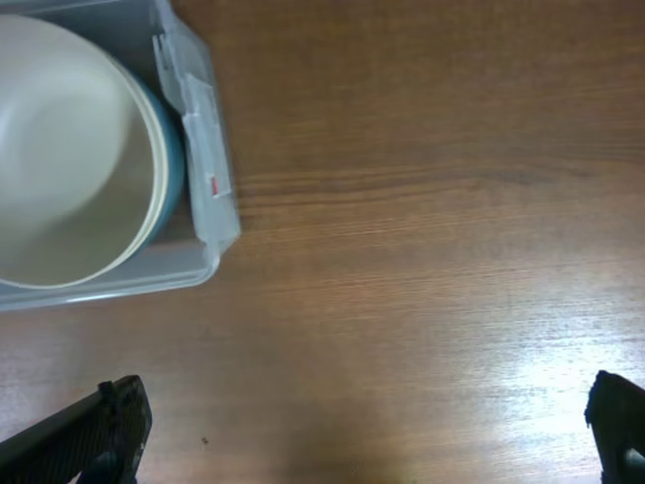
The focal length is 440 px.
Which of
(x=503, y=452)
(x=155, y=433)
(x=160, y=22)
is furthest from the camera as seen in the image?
(x=155, y=433)

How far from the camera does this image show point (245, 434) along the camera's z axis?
42.7 centimetres

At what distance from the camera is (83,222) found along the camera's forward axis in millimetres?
357

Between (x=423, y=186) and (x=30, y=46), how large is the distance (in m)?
0.29

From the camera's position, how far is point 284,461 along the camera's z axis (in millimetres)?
428

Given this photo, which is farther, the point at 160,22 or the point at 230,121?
the point at 230,121

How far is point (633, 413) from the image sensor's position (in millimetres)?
76

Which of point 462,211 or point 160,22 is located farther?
point 462,211

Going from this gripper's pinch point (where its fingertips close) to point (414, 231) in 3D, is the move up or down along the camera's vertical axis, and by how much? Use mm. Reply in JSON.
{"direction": "up", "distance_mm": 43}

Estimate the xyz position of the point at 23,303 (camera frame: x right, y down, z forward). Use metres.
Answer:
(-0.201, 0.041, 0.311)

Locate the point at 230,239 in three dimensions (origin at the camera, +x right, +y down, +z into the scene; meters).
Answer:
(-0.071, -0.002, 0.347)

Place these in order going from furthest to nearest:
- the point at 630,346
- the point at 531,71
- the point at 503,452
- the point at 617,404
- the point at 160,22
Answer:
the point at 503,452 > the point at 630,346 > the point at 531,71 > the point at 160,22 > the point at 617,404

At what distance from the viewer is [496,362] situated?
0.39 metres

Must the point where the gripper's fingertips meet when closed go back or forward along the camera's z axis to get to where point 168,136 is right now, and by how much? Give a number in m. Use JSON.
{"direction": "forward", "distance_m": 0.210}

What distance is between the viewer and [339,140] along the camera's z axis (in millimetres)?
361

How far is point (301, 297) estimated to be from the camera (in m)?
0.39

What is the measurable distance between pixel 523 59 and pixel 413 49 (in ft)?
0.29

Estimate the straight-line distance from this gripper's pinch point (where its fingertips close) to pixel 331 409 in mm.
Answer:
340

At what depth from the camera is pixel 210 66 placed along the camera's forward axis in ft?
1.16

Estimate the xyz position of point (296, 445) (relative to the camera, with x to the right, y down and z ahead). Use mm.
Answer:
(-24, 196, 424)

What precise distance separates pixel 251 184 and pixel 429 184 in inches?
5.90

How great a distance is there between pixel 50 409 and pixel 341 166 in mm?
367

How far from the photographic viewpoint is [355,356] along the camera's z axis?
39.9cm

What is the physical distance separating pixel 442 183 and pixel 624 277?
0.594 feet

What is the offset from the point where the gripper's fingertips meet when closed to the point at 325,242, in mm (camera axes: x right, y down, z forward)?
(-4, -34, 285)

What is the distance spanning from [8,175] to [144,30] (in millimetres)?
154

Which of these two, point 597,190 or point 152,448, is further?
point 152,448
